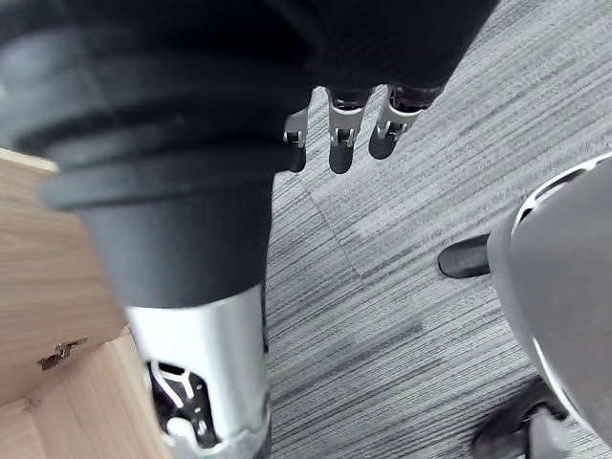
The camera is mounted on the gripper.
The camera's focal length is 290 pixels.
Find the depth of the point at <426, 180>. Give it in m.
0.559 metres.
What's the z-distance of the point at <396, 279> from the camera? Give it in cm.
57.0 centimetres.
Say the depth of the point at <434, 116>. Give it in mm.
560 millimetres.
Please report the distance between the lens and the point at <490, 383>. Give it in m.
0.512 metres.
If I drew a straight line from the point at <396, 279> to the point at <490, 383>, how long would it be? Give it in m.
0.241 metres.
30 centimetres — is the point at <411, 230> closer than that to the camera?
No.
